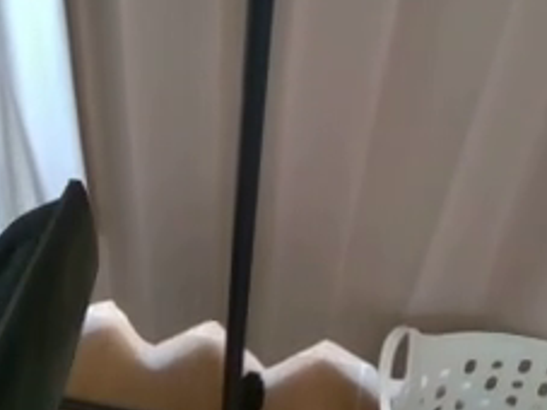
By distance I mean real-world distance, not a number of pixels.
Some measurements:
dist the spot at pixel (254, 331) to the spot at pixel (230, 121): 0.36 m.
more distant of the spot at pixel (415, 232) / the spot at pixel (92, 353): The spot at pixel (92, 353).
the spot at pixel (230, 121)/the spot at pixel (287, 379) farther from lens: The spot at pixel (287, 379).
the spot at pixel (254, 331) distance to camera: 1.23 m.
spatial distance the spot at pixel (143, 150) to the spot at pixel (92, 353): 0.41 m.
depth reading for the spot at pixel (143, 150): 1.05 m.
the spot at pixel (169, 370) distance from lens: 1.28 m.
